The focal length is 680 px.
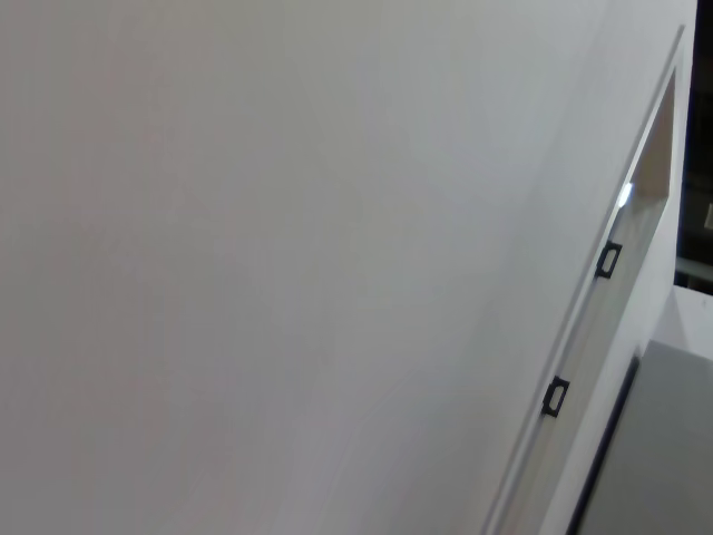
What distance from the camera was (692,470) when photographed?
248.8cm

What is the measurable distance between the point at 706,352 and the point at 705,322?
0.122 m

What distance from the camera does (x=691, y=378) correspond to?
2585mm

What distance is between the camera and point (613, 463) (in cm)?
251.9

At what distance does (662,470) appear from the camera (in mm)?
2497

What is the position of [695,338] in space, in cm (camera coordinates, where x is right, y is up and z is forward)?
(135.4, -26.3, 267.6)

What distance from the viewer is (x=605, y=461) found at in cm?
252.4

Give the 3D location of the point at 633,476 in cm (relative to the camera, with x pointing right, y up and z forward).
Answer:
(103.8, -75.0, 250.0)

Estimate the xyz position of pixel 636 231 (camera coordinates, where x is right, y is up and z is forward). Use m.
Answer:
(0.820, 0.113, 1.951)

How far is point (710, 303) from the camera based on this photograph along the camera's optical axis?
2.722 m

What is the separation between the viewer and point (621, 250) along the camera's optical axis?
1.964 m

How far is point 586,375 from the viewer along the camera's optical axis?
76.45 inches

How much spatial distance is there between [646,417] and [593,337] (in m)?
0.811

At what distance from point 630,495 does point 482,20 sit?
2.355 meters

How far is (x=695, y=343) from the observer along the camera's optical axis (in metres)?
2.667
